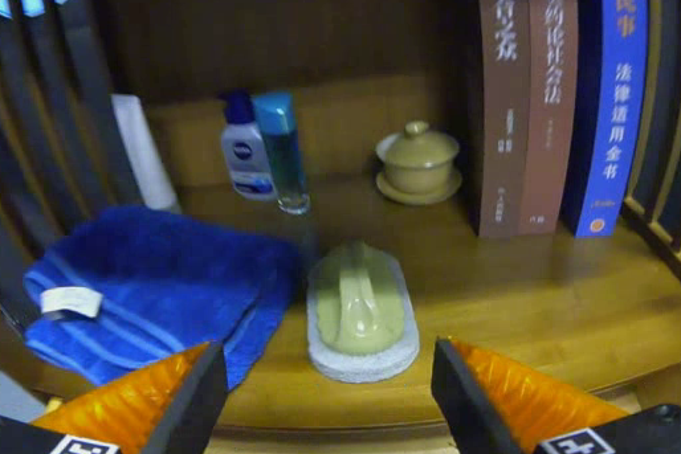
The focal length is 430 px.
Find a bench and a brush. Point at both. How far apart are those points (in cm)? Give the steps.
Bench: pixel (558, 307), depth ≈ 27.5 cm
Brush: pixel (361, 314), depth ≈ 25.5 cm
Offset in the image plane ≈ 15.0 cm
Depth offset = 27.5 - 25.5 = 2.0 cm
Distance = √(offset in the image plane² + depth offset²) = √(15.0² + 2.0²) = 15.1 cm
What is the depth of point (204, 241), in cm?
31.6
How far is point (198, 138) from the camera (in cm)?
50.1
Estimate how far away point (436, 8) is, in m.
0.409
